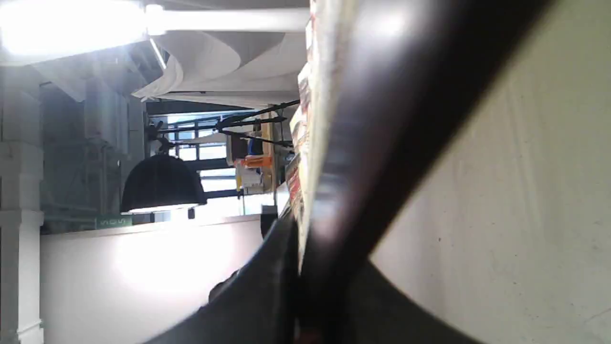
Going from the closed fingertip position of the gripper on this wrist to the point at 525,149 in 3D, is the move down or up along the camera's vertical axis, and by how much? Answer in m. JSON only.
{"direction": "up", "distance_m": 0.027}

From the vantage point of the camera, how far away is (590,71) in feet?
0.949

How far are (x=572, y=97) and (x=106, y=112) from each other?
6.034m

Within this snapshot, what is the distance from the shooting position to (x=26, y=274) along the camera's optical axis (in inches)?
152.78

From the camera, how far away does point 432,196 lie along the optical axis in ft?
1.776

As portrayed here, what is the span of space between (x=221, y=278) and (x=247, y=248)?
14.52 inches

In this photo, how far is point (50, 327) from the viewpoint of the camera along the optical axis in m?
3.983

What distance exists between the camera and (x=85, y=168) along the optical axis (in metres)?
5.104

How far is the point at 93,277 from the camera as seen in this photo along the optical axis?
4090 millimetres

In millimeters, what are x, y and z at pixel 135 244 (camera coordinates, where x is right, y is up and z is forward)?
(-1678, -935, 4184)

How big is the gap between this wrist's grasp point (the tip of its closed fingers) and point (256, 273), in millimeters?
37

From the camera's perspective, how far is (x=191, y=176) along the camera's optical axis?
3986 millimetres

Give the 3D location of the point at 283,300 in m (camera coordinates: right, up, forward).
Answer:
(-0.005, -0.027, 0.075)

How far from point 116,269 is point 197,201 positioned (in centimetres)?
108.6

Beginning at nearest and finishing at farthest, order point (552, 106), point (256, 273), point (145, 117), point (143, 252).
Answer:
point (256, 273)
point (552, 106)
point (143, 252)
point (145, 117)

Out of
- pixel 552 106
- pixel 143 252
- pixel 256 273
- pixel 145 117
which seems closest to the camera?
pixel 256 273

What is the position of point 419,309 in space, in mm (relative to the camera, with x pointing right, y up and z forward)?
(18, -27, 72)

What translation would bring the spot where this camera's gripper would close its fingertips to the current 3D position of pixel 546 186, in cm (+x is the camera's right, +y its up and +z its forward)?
(18.3, -0.1, 21.9)

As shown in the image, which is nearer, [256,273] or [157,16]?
[256,273]

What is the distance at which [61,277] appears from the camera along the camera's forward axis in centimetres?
410.0

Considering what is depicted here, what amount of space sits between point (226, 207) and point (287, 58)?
2.346 meters

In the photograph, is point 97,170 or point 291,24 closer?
point 291,24

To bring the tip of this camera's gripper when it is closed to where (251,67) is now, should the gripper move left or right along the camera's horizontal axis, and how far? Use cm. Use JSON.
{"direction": "left", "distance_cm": 36.9}

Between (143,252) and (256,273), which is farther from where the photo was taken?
(143,252)

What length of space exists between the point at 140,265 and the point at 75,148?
173.7 cm

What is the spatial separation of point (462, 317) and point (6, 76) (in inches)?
182.47

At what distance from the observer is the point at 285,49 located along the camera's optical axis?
2.538 meters
